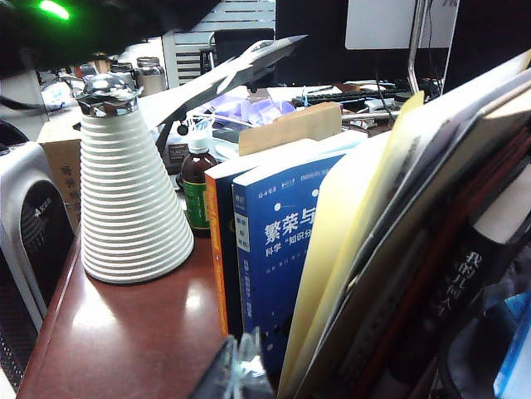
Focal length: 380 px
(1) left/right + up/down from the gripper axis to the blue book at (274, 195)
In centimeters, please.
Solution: The gripper should go 0.8 centimetres to the right and 8.6 centimetres down.
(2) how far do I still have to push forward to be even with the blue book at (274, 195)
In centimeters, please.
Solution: Approximately 21.5 centimetres.
